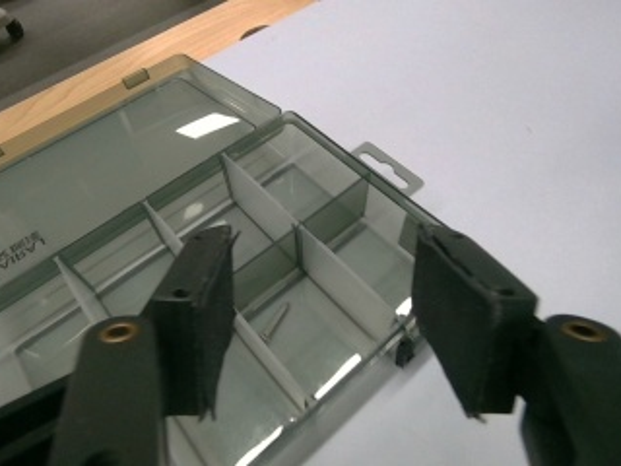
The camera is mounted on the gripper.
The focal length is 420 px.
Q: How far off is the small screw located at 274,321 from whoever took this picture?
A: Somewhere near 21.2 cm.
Q: How far off is the surface at 59,39 from whoever took this picture?
A: Somewhere near 141.1 cm.
Q: How far off is the surface at 437,397 from whoever took this picture?
A: Somewhere near 19.4 cm.
Q: How far off is the surface at 524,334 from whoever took this picture?
A: Somewhere near 7.4 cm.
Q: How far off is the surface at 394,245 from whoever took this picture?
A: Somewhere near 23.3 cm.
Q: How far off is the surface at 218,268 from whoever took this picture?
A: Somewhere near 8.8 cm.
Q: Out of the surface at 130,32 and the surface at 12,362, which is closer in?
A: The surface at 12,362, by the look of it.
Q: Distance, the small screw located at 274,321 to the surface at 394,245?
A: 7.7 cm or so.
